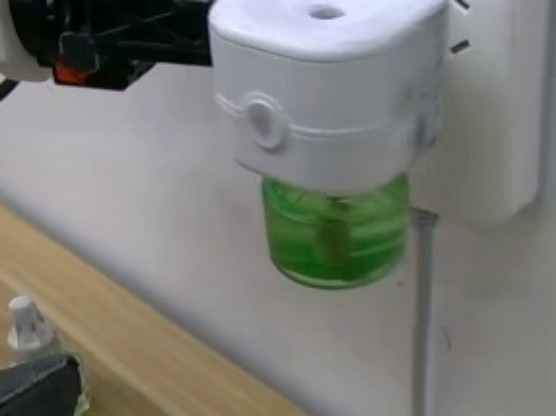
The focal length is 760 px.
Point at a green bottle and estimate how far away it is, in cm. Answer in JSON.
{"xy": [329, 242], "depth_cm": 20.0}
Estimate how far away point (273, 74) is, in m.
0.167
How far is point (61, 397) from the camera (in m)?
0.094
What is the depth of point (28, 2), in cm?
22.9
